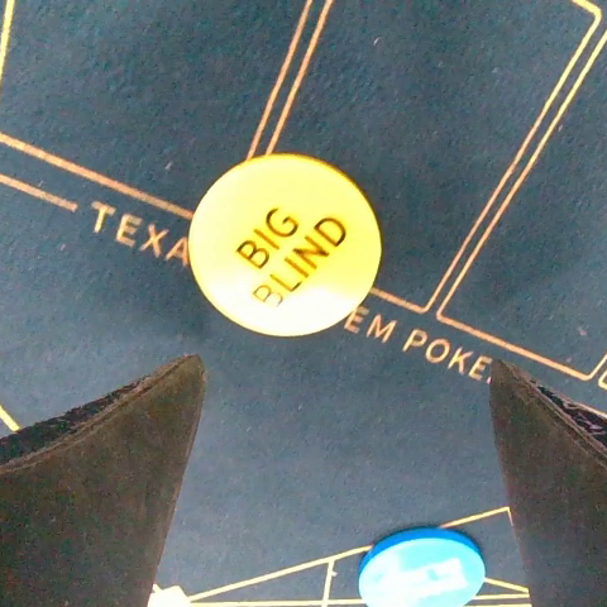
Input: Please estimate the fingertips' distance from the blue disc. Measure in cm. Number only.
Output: 10.9
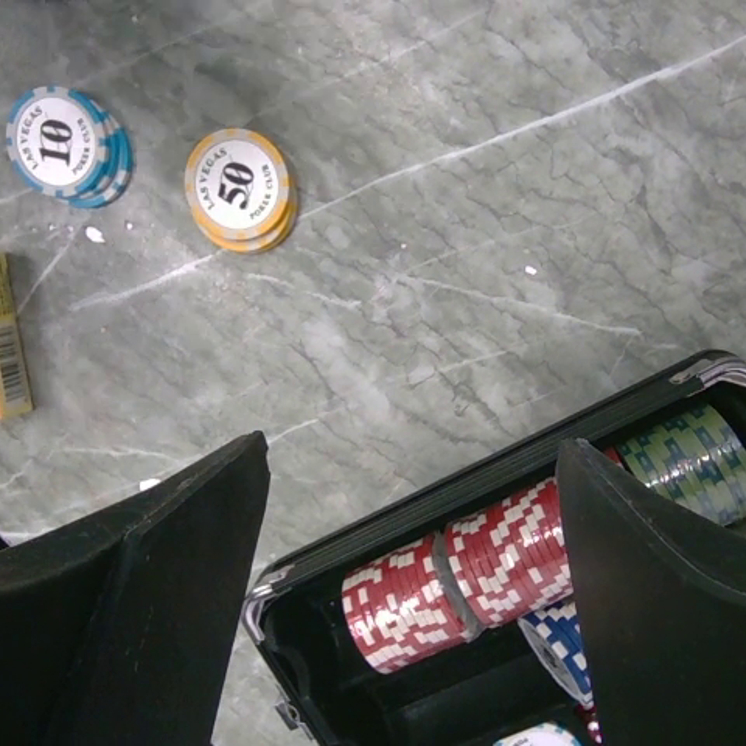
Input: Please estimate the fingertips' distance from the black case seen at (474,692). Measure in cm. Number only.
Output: 17.4
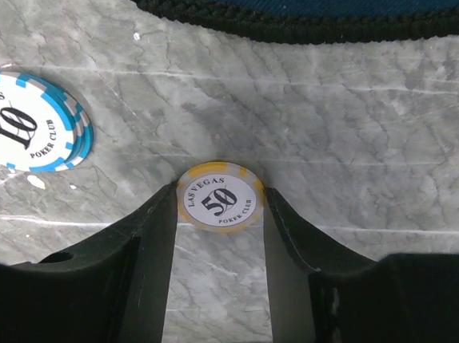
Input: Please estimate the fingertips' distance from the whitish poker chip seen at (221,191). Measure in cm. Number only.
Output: 0.3
